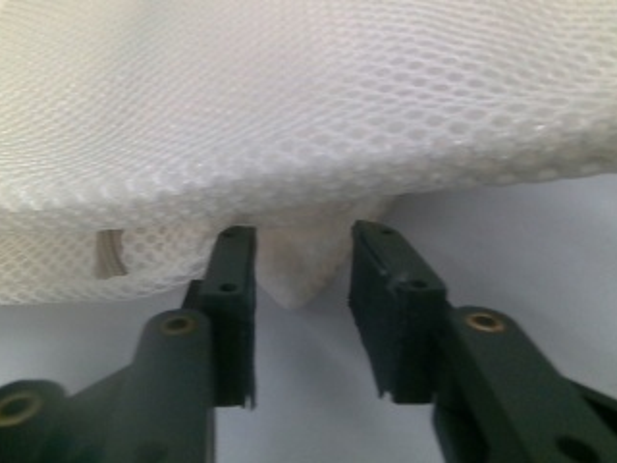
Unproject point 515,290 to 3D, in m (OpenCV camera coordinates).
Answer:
(0.065, 0.019, 0.140)

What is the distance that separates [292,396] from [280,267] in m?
0.038

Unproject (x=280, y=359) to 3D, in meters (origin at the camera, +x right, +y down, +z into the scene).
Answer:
(-0.009, 0.040, 0.131)

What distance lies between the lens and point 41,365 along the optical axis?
132mm

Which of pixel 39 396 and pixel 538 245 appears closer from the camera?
pixel 39 396

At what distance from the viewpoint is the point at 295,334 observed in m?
0.136

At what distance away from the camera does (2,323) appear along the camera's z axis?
0.140m

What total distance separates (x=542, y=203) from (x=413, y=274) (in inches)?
4.04

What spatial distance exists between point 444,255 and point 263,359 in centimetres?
7.1

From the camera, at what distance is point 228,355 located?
76 millimetres

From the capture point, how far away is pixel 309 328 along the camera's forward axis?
138 millimetres

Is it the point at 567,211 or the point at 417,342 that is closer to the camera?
the point at 417,342

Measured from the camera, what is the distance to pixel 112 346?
0.132 meters

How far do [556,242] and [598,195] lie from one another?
29 mm

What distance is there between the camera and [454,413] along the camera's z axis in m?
0.071

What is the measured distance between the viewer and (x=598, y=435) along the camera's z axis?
0.172 feet

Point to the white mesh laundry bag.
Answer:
[274,124]

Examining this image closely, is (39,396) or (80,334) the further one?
(80,334)
